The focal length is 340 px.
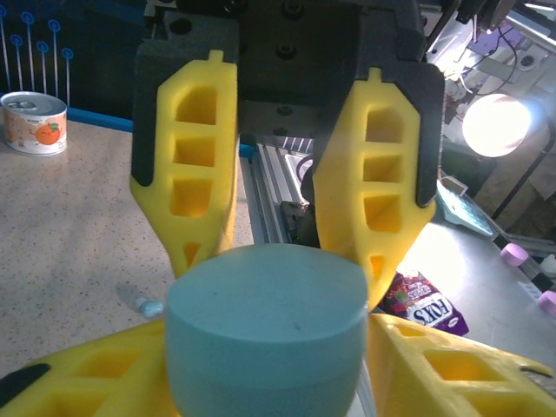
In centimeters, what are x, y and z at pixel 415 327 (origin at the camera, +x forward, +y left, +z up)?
(7.9, -3.2, -2.8)

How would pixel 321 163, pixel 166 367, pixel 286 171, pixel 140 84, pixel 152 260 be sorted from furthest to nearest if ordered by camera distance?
pixel 286 171, pixel 152 260, pixel 321 163, pixel 140 84, pixel 166 367

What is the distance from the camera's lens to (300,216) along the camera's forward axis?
0.552m

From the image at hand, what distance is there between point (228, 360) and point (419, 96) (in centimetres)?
8.2

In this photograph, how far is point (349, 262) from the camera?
84 millimetres

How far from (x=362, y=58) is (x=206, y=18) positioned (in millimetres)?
44

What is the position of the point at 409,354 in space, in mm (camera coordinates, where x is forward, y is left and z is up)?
(66, -26, -29)

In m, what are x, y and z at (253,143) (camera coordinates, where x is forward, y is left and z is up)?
(0.733, 0.053, 0.139)

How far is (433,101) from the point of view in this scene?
9.3cm

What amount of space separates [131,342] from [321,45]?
98 mm

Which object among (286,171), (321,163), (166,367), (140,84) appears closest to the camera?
(166,367)

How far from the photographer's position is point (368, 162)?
9.4 cm

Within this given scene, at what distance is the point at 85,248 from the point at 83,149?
0.216m

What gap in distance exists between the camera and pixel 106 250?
15.16 inches

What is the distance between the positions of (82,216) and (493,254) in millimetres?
741

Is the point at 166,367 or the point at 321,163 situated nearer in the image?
the point at 166,367

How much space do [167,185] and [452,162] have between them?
1.332 meters

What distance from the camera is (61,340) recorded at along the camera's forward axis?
11.56 inches

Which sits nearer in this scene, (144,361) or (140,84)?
(144,361)

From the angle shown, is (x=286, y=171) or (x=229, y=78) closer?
(x=229, y=78)

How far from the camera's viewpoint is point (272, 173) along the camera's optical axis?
0.652 metres

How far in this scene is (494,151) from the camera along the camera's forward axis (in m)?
0.742

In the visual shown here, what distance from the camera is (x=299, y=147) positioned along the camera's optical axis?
0.756m
